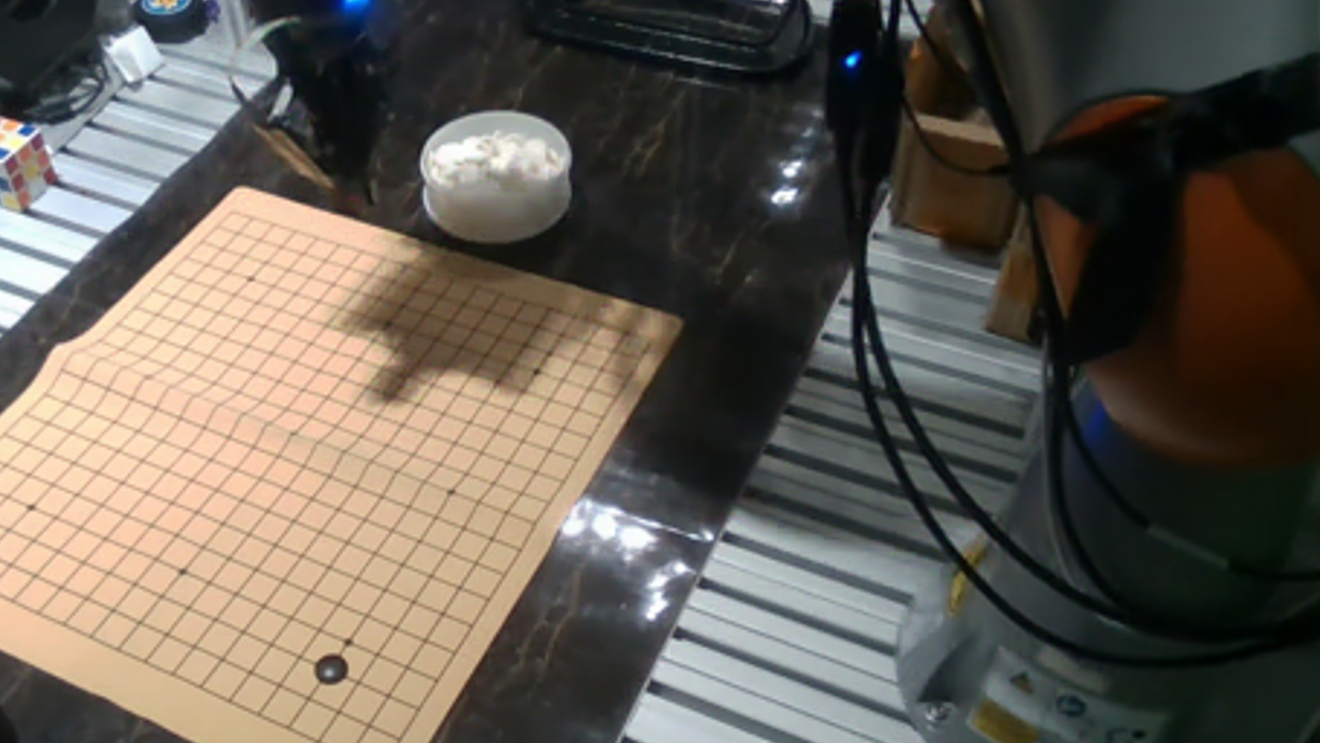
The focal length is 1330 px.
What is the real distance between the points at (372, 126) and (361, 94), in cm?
3.6
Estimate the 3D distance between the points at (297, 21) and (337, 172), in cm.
11.6
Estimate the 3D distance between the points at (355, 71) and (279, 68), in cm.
5.4
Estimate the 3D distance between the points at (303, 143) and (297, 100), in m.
0.028
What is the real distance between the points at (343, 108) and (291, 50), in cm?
5.9
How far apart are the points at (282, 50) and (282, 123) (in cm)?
4.5
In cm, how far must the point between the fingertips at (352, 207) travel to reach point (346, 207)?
1.8
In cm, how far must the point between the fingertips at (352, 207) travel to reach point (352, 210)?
1.8
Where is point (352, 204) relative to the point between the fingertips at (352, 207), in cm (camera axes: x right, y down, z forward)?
0.2, 0.2, -1.9
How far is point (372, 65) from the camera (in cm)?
92.6
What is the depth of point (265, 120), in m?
0.863
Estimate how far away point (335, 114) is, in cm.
88.7
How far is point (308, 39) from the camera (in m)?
0.841
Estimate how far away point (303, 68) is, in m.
0.859
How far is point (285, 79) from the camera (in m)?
0.866
